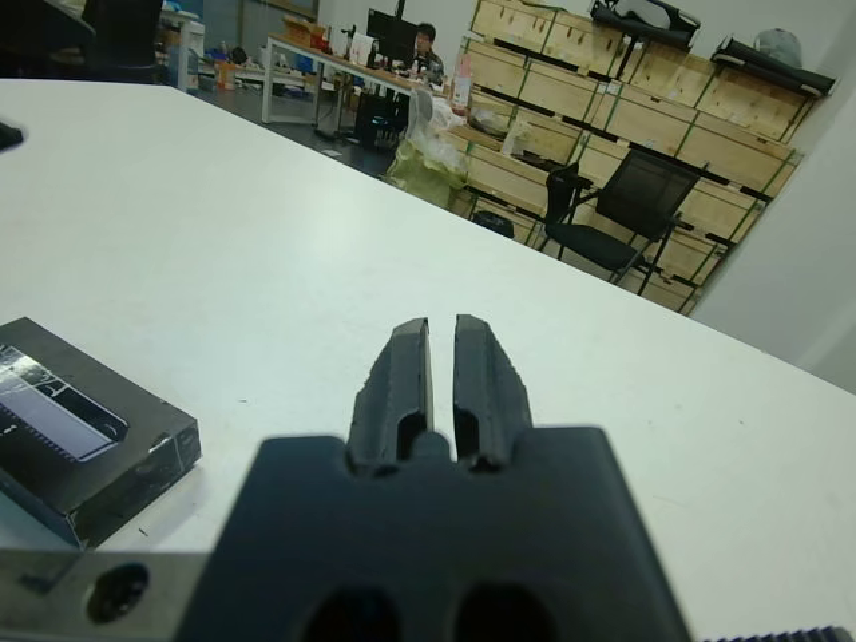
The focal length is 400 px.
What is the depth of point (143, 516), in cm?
15.8
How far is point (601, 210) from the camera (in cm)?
228.8
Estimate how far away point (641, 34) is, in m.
2.205
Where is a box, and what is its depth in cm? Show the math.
Pixel: (94, 447)
Edges: (28, 510), (112, 371)
Size in pixels = √((112 - 28)² + (510 - 371)²) = 162 px
Real size ≈ 6.3 cm
Depth = focal length × real size / size in pixels = 400 × 6.3 / 162 = 15.6 cm
